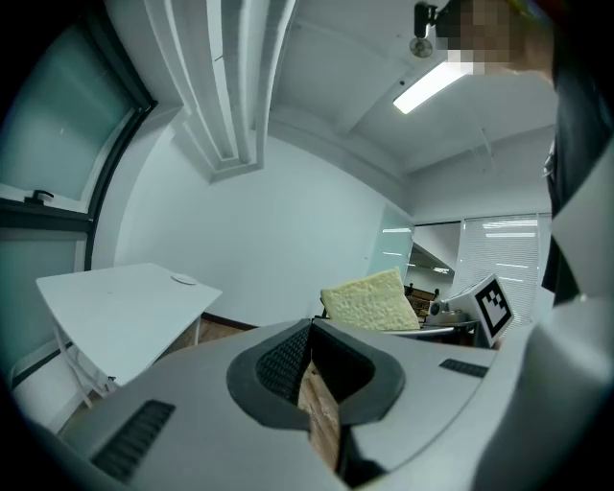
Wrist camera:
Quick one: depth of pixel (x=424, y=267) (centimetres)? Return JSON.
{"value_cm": 314.8}
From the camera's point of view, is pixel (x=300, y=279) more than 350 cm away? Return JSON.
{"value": false}
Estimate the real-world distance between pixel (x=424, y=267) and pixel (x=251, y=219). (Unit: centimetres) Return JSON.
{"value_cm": 406.9}
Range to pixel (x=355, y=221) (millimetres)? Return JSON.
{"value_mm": 1982}
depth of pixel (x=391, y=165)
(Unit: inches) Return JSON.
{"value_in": 91.0}
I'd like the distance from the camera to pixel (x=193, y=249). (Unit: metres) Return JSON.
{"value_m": 1.392}
